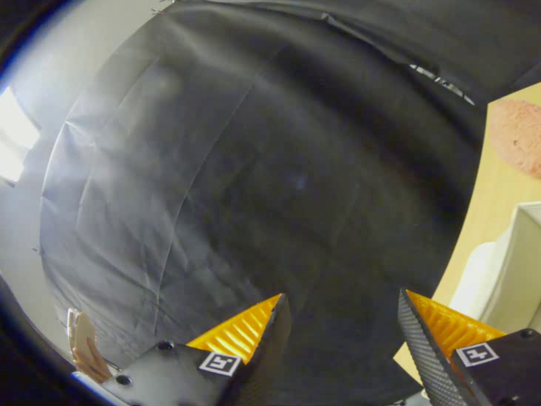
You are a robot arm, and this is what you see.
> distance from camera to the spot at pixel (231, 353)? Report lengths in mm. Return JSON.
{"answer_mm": 78}
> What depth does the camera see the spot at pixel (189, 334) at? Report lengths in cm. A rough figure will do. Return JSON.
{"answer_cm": 58}
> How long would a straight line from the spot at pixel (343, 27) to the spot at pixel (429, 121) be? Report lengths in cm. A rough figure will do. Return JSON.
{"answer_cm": 40}
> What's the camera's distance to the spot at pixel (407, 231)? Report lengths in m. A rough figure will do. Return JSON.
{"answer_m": 0.49}
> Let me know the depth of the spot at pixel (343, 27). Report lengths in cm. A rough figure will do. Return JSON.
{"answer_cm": 49}
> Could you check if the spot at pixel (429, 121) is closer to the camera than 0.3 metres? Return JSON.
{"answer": false}
